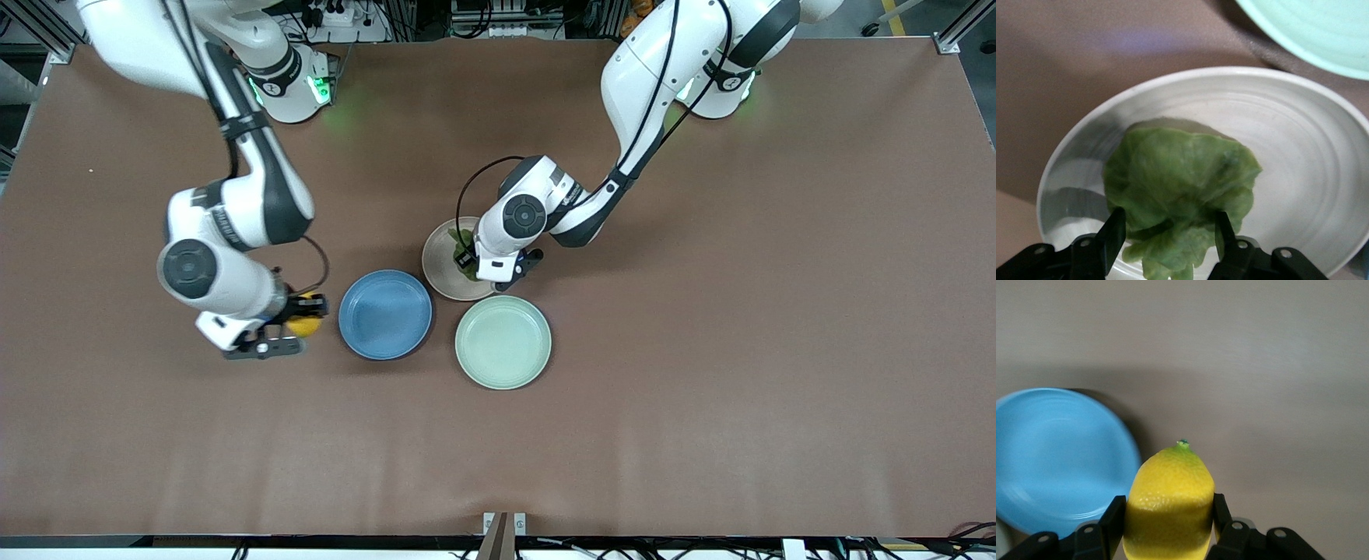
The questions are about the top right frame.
### Up or down in my own frame, to aim at the beige plate @ (1322, 175)? Tell me briefly.
Up, in the image.

### The green wrinkled lettuce @ (1177, 175) is the target. How far do I shift sideways and vertically to align? Tell me briefly.
Correction is 7 mm to the right and 49 mm up.

### The beige plate @ (1322, 175) — left of the gripper or not? Return a boolean.
False

